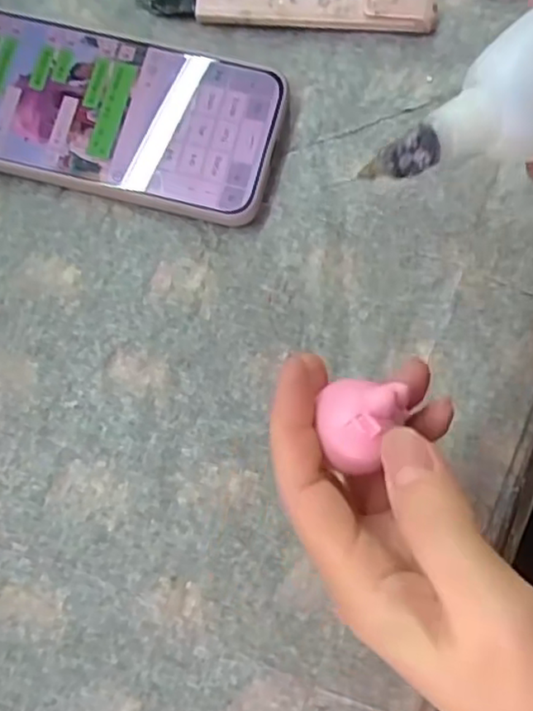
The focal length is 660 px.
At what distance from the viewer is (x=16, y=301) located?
0.30 metres

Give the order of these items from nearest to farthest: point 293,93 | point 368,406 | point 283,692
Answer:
point 368,406, point 283,692, point 293,93

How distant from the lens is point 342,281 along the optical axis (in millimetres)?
290

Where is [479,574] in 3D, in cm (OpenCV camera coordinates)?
(5.2, 5.4, 15.7)

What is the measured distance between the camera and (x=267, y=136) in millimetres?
303

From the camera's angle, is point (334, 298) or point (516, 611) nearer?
point (516, 611)

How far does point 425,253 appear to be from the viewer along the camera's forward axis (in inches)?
11.41

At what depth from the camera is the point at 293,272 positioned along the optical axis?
11.55 inches

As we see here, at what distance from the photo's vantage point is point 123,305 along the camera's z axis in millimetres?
296

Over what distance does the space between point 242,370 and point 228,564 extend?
81 mm

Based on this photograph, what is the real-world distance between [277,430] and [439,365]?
0.391ft

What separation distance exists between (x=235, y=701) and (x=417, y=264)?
195 mm

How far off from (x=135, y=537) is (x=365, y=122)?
0.21 m

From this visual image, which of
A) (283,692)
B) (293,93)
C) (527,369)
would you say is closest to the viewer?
(283,692)

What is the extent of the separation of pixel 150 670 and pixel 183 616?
0.02 metres

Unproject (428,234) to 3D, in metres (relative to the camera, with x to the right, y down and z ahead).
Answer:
(0.073, -0.054, 0.292)

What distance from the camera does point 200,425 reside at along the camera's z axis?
0.921ft

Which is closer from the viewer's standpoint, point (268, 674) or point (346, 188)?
point (268, 674)

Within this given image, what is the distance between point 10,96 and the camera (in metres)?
0.31

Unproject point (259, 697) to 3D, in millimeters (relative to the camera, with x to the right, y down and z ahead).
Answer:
(-3, 133, 250)

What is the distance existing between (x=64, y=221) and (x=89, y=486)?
12.2cm

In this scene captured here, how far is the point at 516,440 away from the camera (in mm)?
270

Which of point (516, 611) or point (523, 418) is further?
point (523, 418)
